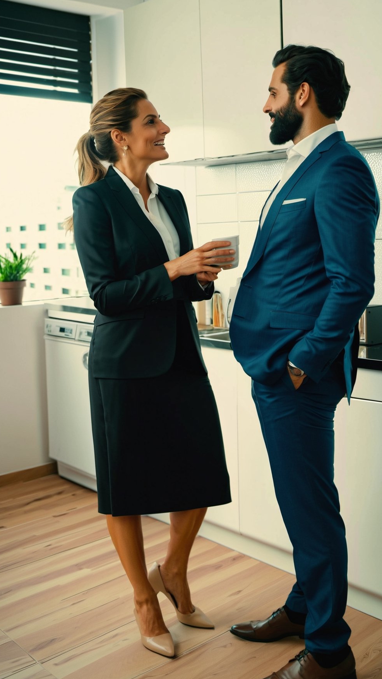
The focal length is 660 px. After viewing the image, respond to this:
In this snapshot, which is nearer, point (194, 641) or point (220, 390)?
point (194, 641)

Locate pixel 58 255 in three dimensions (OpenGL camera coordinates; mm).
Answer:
(-795, 502, -3976)

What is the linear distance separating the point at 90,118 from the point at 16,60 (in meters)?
1.87

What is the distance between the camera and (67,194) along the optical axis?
397 cm

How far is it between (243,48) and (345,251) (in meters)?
1.46

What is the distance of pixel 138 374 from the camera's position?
6.37 ft

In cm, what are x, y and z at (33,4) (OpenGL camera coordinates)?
(-85, 180, -357)

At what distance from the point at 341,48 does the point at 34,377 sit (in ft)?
7.79

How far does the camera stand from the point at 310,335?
1.59 metres

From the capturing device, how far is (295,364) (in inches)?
64.2

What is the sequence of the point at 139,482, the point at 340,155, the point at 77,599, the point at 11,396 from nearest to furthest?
1. the point at 340,155
2. the point at 139,482
3. the point at 77,599
4. the point at 11,396

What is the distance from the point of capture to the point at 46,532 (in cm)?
304

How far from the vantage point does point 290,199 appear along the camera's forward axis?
5.53 ft

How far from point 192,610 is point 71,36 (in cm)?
314

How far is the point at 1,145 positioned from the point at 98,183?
1961 millimetres

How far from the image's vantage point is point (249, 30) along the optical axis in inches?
102

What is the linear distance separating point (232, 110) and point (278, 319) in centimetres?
136

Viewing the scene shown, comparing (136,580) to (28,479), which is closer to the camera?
(136,580)

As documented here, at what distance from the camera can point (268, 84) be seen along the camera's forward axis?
2585 millimetres

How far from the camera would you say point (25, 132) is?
374 centimetres

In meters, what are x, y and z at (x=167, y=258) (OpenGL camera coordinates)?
(-0.07, 0.25, -2.01)

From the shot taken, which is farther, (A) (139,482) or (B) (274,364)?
(A) (139,482)

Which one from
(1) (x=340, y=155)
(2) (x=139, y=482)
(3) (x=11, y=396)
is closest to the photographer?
(1) (x=340, y=155)
